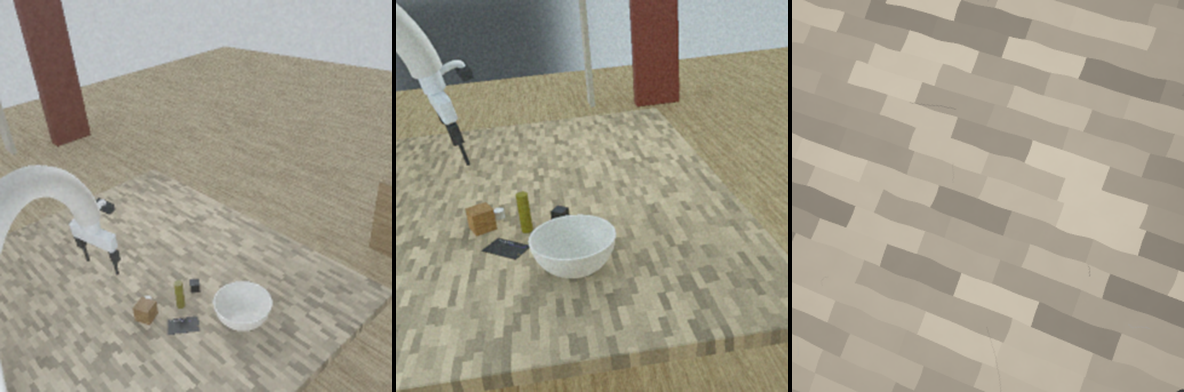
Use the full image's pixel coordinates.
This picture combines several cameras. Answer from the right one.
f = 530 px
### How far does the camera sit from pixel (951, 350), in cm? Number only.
29.1

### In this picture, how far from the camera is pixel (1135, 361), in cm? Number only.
27.4

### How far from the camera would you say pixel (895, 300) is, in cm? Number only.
30.0

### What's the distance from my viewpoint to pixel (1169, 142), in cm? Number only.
28.8

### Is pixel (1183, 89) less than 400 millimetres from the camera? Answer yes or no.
yes

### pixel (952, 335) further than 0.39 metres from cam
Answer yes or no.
no

